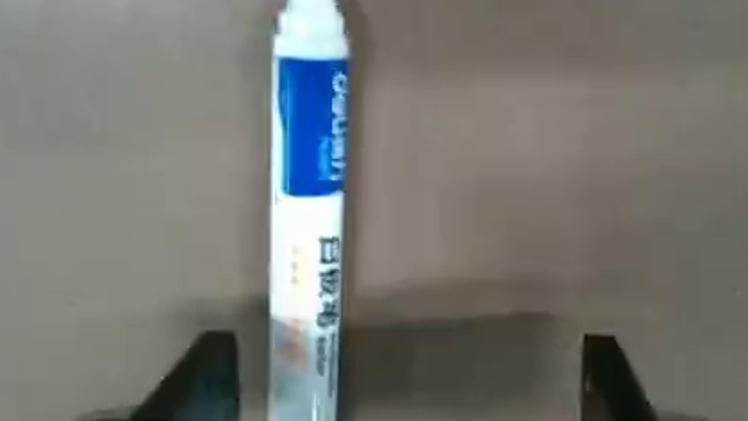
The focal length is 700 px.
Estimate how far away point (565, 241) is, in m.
0.16
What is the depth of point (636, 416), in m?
0.11
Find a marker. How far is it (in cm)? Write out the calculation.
Pixel: (309, 229)
Edges: (271, 209), (344, 211)
Span in pixels = sqrt((344 - 271)**2 + (211 - 209)**2) = 73 px
True span ~ 1.5 cm
Depth = focal length * true span / span in pixels = 700 * 1.5 / 73 = 14.4 cm
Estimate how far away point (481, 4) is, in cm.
14.7
